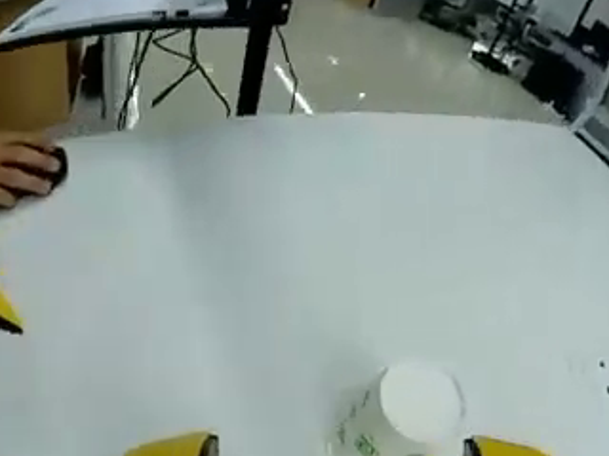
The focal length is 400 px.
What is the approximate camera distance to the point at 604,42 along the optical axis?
9.533 ft

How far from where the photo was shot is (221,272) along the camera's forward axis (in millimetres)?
339

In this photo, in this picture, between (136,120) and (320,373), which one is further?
(136,120)

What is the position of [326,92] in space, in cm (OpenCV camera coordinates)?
(12.4, -83.5, 235.0)

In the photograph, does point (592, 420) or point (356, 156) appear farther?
point (356, 156)

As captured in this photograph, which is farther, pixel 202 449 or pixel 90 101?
pixel 90 101

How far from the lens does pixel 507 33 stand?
13.396 feet

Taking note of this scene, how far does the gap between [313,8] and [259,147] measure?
406.7 cm

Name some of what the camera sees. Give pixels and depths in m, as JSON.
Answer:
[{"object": "mouse", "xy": [61, 171], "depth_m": 0.370}, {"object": "upside-down cup", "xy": [394, 434], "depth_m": 0.185}]

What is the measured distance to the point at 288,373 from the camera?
0.933 ft

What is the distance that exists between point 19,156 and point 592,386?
0.645 metres

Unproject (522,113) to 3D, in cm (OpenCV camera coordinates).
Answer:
(186.3, -102.7, 299.3)

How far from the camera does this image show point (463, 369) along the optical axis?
31.2 centimetres

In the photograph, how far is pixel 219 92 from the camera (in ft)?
6.832

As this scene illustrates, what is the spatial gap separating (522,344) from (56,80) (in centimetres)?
187.9

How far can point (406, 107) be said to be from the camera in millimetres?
2423

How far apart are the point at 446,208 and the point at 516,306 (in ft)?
0.502

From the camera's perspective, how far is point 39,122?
1.522m
